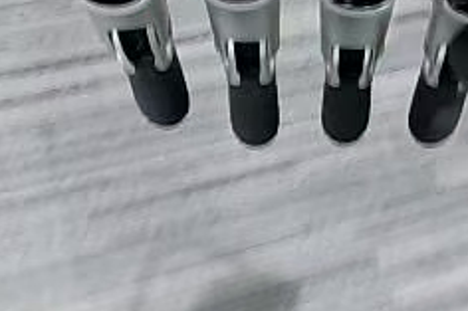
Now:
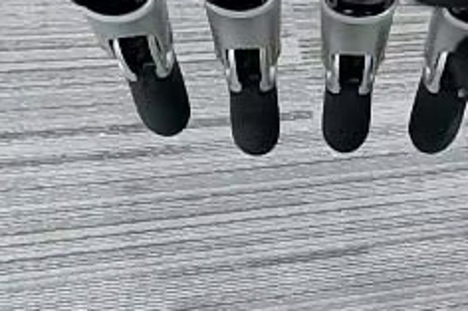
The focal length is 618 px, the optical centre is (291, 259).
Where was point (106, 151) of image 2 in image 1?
[9, 99]
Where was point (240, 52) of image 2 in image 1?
on the gripper
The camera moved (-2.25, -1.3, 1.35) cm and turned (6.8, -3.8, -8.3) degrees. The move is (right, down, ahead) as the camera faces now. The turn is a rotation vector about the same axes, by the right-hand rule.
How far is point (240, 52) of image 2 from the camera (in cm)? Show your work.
Same point in image 1: it moves with the camera, so can't triangulate
Depth ≈ 16.0 cm
